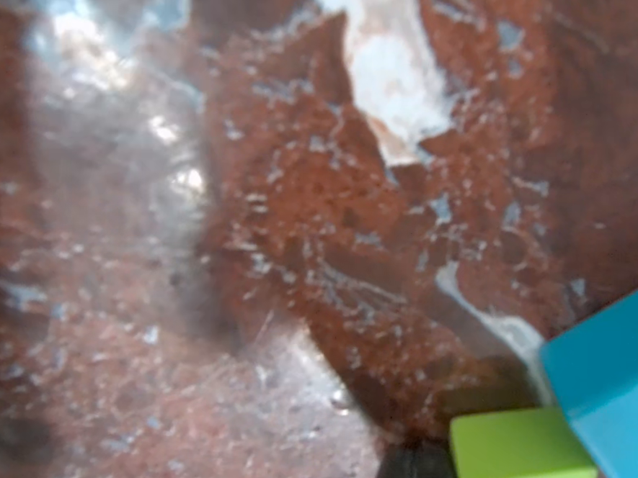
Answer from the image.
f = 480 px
the spot at (x=179, y=446) distance from viewpoint (cm): 9.8
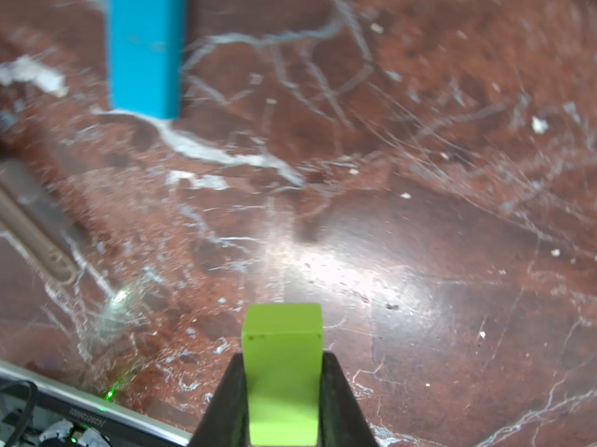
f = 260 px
the spot at (x=259, y=258) distance from viewpoint (cm): 16.5
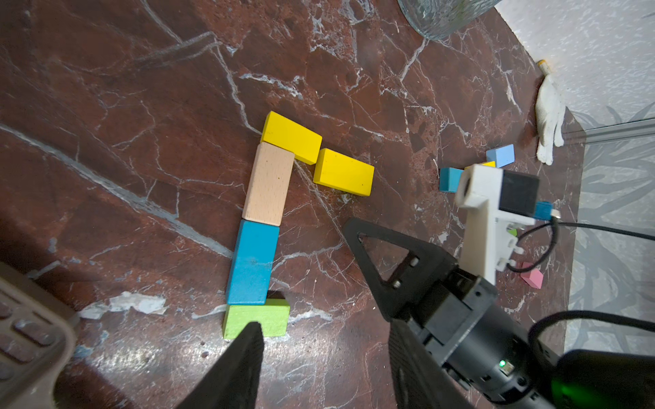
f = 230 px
the spot at (x=269, y=257) distance from viewpoint (cm): 18.7
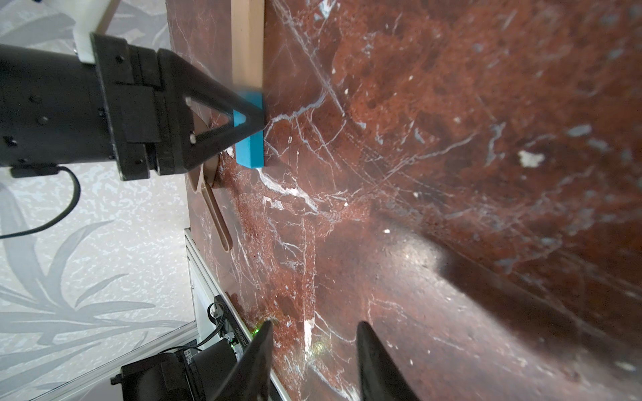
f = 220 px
the spot at (x=455, y=321) distance from viewpoint (cm): 10.5
